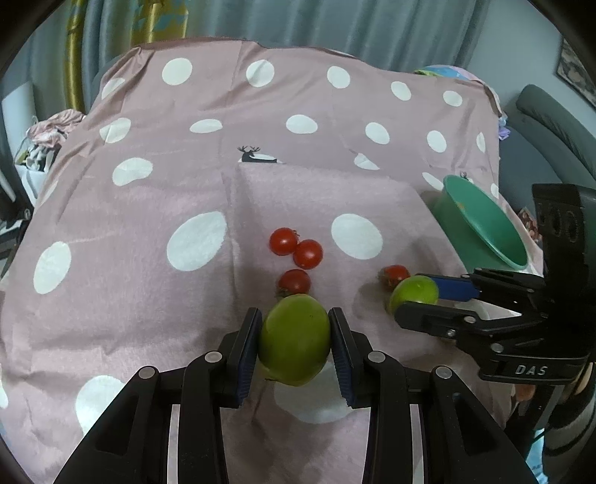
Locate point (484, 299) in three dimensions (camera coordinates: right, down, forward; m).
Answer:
(0.150, 0.036, 0.134)

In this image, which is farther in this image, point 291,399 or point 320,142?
point 320,142

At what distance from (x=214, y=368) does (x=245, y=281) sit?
11.9cm

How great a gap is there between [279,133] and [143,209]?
0.993ft

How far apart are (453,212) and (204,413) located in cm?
33.2

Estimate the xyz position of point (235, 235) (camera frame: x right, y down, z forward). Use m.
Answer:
(-0.054, -0.017, 0.201)

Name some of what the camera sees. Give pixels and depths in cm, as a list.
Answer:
- oval green fruit [414, 292]: 13.7 cm
- round green fruit [294, 339]: 9.2 cm

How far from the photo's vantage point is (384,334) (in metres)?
0.20

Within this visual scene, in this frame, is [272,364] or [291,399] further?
[291,399]

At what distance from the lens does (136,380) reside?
2.23 inches

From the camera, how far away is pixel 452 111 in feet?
1.57

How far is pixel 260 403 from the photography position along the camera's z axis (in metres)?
0.13

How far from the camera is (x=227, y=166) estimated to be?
0.27 metres

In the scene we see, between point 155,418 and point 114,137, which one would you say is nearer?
point 155,418

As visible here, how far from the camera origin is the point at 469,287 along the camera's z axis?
0.14m

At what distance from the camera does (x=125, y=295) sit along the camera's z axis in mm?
165

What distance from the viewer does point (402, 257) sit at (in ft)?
0.86

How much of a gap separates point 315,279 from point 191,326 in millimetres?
126
